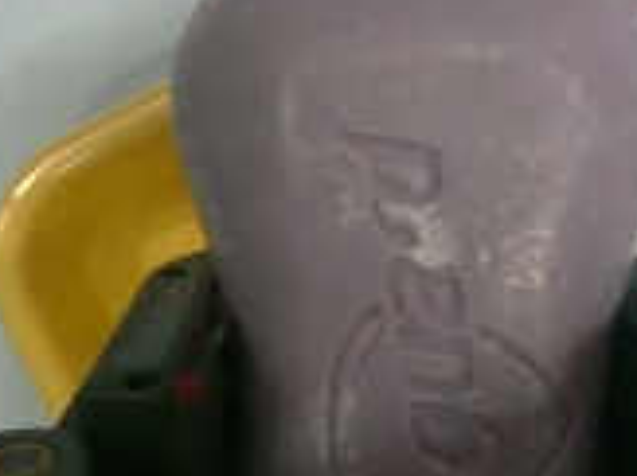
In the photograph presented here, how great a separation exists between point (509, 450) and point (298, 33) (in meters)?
0.04

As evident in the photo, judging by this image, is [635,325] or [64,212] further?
[64,212]

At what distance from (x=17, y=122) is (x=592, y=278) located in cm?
12.8

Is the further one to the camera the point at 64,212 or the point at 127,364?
the point at 64,212

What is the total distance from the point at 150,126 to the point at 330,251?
0.07 meters

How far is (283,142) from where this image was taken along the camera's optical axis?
74mm

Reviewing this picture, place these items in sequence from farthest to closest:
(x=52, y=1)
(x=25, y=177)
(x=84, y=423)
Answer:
(x=52, y=1) → (x=25, y=177) → (x=84, y=423)

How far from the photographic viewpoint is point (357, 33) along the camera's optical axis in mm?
74

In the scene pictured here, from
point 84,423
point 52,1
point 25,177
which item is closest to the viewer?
point 84,423

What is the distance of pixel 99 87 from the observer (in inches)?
6.54

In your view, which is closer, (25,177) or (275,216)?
(275,216)

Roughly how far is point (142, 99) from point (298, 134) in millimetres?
62

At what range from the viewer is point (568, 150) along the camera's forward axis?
7.0cm

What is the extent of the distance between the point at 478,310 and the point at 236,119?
2.7 cm

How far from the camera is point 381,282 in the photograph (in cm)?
7.1

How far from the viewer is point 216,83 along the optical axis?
0.08 meters

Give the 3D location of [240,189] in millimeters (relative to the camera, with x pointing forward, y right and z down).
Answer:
(77, -7, -4)

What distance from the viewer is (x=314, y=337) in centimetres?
7.3

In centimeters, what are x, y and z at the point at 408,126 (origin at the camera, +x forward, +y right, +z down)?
(7.1, 0.7, -0.9)

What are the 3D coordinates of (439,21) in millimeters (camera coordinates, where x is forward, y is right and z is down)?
(73, 10, -18)

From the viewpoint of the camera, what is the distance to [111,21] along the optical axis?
16.6 cm

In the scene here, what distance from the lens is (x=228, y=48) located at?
0.08m
